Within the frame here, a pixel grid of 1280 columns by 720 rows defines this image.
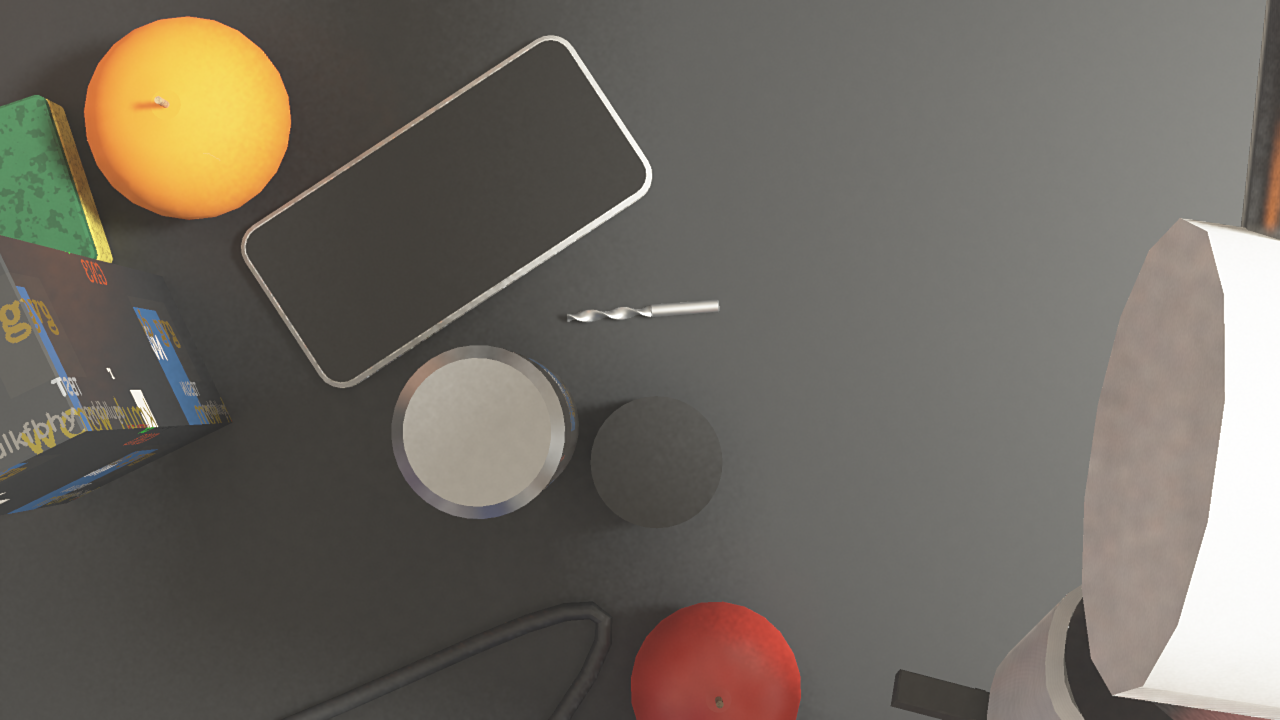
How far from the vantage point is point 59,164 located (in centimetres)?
69.2

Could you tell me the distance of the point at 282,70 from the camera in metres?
0.72

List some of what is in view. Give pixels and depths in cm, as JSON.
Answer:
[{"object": "can", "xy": [483, 430], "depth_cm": 58.2}, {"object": "phone", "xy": [446, 211], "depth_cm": 70.9}]

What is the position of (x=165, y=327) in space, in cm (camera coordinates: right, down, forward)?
(-16.8, -1.2, 68.1)

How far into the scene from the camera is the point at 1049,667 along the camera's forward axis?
503 mm

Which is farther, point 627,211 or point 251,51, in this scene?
point 627,211

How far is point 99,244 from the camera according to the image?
703 millimetres

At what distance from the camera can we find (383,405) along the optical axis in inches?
28.19

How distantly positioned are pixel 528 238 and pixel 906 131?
147 millimetres

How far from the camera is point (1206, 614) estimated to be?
1.177 feet

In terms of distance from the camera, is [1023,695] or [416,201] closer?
[1023,695]

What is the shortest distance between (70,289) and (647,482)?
0.682 feet

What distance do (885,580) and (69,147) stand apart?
341 mm

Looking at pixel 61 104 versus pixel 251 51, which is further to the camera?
pixel 61 104

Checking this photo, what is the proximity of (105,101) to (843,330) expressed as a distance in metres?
0.28

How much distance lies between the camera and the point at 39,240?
2.268 ft

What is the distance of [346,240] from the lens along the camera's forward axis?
0.71m

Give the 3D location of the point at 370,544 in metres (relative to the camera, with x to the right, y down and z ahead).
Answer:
(-0.100, 0.069, 0.715)
